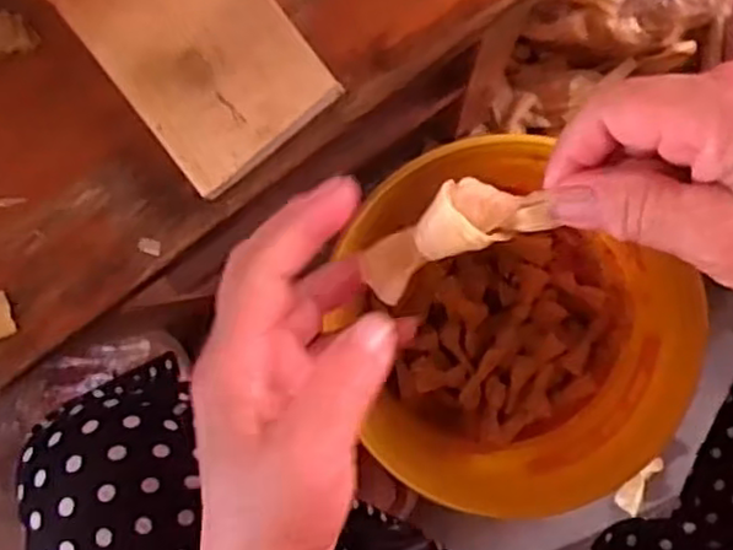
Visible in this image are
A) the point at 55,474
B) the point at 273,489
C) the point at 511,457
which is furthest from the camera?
the point at 511,457

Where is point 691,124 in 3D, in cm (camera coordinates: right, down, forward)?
(9.9, -4.5, 25.7)

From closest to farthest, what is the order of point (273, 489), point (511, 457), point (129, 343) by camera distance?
point (273, 489), point (129, 343), point (511, 457)

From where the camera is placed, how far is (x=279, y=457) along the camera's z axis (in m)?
0.27

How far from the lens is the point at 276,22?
37.0 cm

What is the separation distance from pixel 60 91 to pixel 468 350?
1.395 ft

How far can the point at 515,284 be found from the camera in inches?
28.92

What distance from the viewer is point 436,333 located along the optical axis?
28.06 inches

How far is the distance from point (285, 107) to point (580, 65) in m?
0.48

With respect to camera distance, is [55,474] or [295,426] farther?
[55,474]

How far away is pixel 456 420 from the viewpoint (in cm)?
74.0

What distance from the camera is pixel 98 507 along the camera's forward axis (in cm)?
36.1

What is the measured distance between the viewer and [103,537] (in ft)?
1.17

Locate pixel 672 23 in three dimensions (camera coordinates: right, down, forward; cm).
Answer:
(25.9, -21.1, 72.4)

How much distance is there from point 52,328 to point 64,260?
3.2 centimetres

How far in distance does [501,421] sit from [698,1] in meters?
0.39

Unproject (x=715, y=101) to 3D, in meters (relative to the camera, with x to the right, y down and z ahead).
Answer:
(0.105, -0.051, 0.254)

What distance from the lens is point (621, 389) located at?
670 mm

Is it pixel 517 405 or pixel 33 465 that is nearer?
pixel 33 465

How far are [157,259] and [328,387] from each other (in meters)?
0.14

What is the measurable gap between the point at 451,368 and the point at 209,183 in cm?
39.9

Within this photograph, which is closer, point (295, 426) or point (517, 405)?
point (295, 426)

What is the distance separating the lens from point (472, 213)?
291 millimetres
